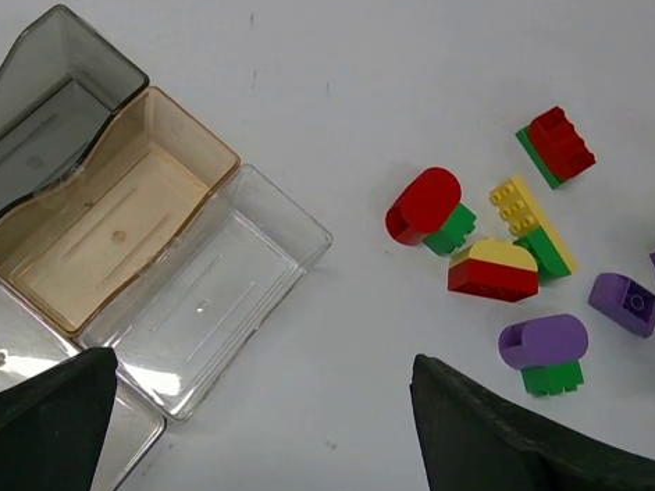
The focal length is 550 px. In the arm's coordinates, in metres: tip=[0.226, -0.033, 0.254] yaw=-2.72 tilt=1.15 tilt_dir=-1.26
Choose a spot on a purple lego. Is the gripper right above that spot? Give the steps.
Purple lego: pixel (620, 298)
Going straight down, the gripper lands at: (185, 412)
Offset right in the image ≈ 0.364 m
Offset up in the image ≈ 0.103 m
Image right, in the arm's axes = (cos(yaw), sin(yaw)) = (cos(-2.72), sin(-2.72)) = (-0.912, -0.409)
Image up, in the arm's axes = (-sin(yaw), cos(yaw)) = (0.409, -0.912)
Move = offset right × image right + offset up × image up = 0.364 × (-0.912, -0.409) + 0.103 × (0.409, -0.912) = (-0.290, -0.243) m
Goal = tip + move = (0.226, -0.033) + (-0.290, -0.243) = (-0.064, -0.276) m
Distance to move = √((-0.290)² + (-0.243)²) = 0.378 m
Lined up (within 0.02 m)? 0.378 ≥ 0.02, so no
